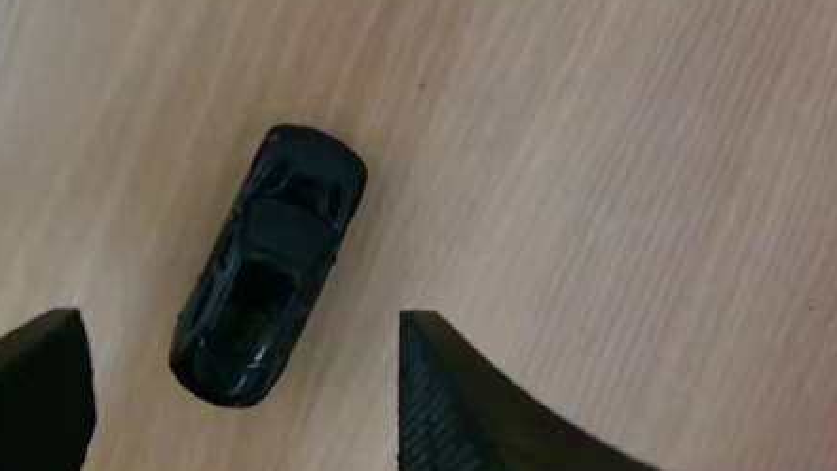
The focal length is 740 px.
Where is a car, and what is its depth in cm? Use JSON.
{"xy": [268, 264], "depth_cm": 18.3}
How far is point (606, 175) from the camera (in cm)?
22.0
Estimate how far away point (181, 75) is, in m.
0.207
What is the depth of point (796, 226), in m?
0.226
